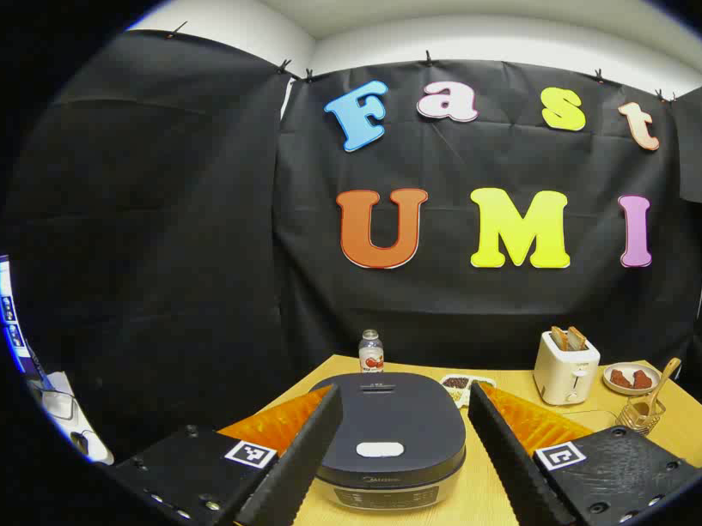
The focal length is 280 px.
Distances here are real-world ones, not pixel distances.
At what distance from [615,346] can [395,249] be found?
0.933 m

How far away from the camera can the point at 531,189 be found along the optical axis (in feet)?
2.391

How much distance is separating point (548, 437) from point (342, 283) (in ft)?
2.917

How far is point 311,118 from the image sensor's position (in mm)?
964

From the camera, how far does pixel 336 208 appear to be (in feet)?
3.147

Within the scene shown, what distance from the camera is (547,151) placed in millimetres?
683

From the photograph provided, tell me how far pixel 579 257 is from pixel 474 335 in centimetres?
47.2

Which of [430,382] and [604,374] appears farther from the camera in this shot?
[604,374]

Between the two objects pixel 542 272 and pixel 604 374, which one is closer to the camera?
pixel 604 374

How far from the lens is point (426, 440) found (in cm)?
23.1

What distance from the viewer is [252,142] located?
87.4 cm

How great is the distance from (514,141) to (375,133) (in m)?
0.491

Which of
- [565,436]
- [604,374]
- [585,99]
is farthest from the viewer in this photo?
[585,99]

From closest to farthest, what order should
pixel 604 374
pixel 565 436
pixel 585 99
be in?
pixel 565 436, pixel 604 374, pixel 585 99

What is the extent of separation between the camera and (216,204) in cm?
81.6

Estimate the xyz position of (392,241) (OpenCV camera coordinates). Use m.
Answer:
(0.134, -0.081, 0.892)

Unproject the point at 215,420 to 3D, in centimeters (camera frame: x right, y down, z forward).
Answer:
(-55.7, 63.3, 76.2)

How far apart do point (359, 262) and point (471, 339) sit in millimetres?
480

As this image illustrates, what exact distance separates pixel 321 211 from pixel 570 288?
2.990ft

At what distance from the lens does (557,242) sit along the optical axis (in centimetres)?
69.8

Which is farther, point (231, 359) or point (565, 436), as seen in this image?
point (231, 359)

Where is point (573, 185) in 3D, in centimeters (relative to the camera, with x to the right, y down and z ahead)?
(72.5, -31.6, 66.0)

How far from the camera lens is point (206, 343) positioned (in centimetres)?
79.3
